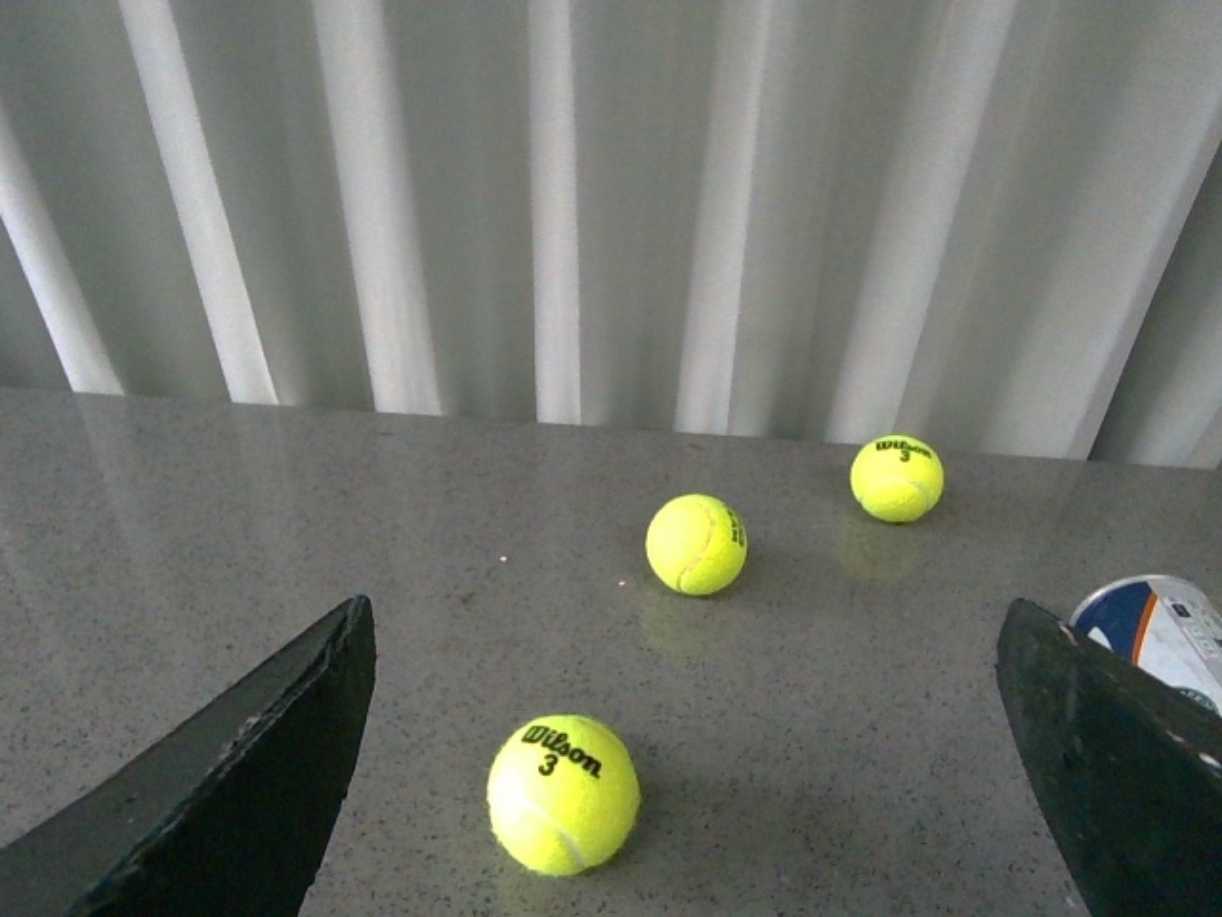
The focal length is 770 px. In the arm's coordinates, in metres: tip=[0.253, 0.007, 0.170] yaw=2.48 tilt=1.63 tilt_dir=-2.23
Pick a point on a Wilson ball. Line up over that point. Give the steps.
Wilson ball: at (564, 791)
Where the gripper would land: below the picture
Error right in the picture ≈ -0.023 m
Error up in the picture ≈ 0.145 m
Picture right, in the arm's axes = (cos(yaw), sin(yaw)) = (cos(2.48), sin(2.48)) = (-0.789, 0.614)
Picture up, in the arm's axes = (-sin(yaw), cos(yaw)) = (-0.614, -0.789)
Move = error right × picture right + error up × picture up = -0.023 × (-0.789, 0.614) + 0.145 × (-0.614, -0.789) = (-0.071, -0.129) m
New position = tip + move = (0.253, 0.007) + (-0.071, -0.129) = (0.182, -0.122) m
Length of the move = √((-0.071)² + (-0.129)²) = 0.147 m
Already lined up (within 0.02 m)? 0.147 ≥ 0.02, so no
